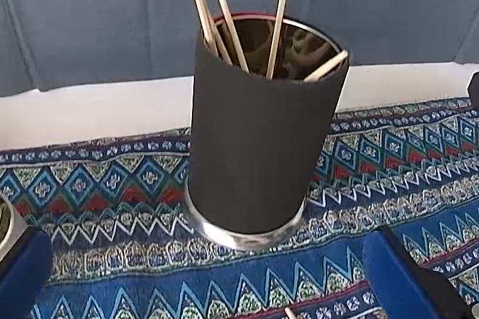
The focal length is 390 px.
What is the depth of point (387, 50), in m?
0.54
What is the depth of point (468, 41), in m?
0.57
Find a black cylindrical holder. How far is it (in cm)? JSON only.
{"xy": [257, 133], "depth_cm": 24.7}
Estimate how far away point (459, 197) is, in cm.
37.1
